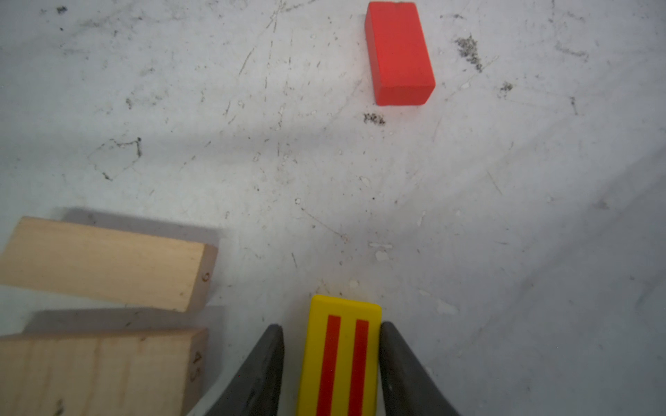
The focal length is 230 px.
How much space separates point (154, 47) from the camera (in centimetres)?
13.9

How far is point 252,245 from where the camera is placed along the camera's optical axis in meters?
0.110

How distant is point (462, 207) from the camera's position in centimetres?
12.2

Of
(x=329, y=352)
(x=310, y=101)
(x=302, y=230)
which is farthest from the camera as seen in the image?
(x=310, y=101)

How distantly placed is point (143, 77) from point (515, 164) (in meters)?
0.215

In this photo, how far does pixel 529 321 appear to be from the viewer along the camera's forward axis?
4.25 inches

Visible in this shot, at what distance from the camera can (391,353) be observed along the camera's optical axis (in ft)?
0.252

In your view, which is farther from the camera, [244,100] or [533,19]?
[533,19]

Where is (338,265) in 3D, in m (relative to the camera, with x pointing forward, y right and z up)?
(0.110, 0.004, -0.028)

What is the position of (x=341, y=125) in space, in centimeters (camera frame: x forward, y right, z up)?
(13.1, 0.7, 3.9)

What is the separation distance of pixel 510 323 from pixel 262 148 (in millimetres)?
143

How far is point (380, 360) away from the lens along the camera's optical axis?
0.289 feet

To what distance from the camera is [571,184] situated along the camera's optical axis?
0.130 meters

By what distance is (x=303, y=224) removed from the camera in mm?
115

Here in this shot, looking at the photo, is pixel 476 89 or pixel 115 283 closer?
pixel 115 283

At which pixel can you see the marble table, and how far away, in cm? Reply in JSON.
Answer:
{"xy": [504, 215], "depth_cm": 12.2}

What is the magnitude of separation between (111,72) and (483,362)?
0.235 m

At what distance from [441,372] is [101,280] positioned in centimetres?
14.2

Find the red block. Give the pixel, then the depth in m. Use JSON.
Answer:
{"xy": [398, 53], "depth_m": 0.129}
